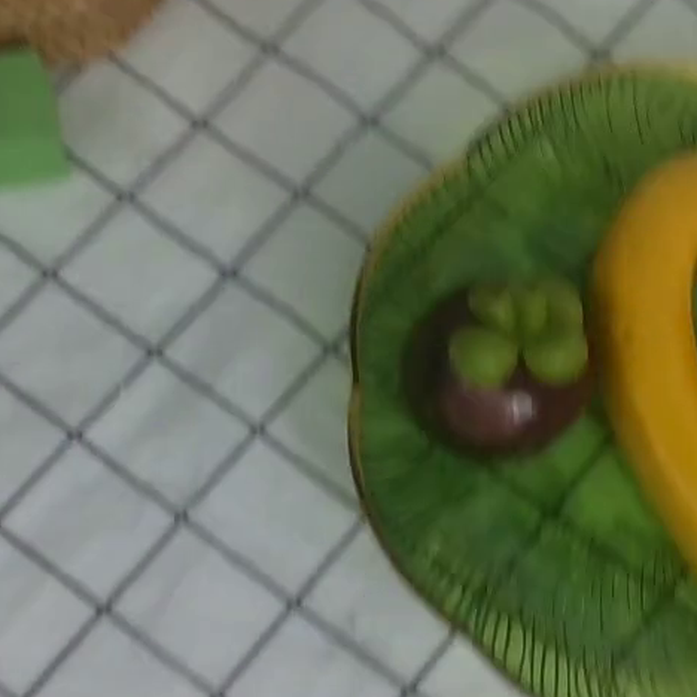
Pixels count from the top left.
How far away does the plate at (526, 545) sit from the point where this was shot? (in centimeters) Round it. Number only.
46

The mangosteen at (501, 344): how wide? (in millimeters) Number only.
56

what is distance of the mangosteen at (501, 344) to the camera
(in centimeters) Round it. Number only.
42

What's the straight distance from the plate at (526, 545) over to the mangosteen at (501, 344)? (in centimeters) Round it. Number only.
8

